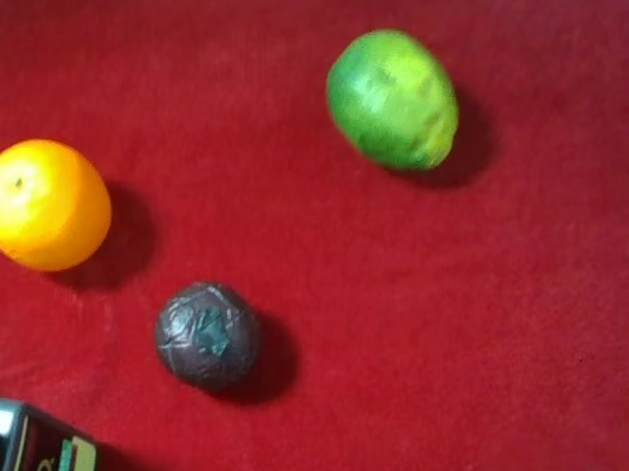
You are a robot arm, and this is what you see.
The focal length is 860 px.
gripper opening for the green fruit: 81 millimeters
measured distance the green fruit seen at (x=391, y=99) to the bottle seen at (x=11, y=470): 274 millimeters
